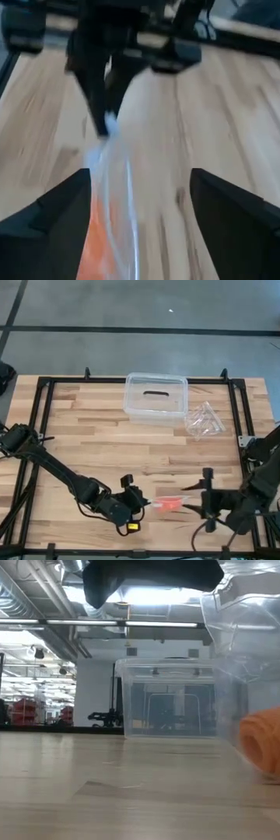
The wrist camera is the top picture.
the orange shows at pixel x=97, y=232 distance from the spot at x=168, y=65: 208 millimeters.
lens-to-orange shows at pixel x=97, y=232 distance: 299 millimeters.
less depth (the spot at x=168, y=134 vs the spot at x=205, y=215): The spot at x=205, y=215.
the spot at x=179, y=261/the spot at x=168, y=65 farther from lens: The spot at x=179, y=261.
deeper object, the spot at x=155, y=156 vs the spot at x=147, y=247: The spot at x=155, y=156.
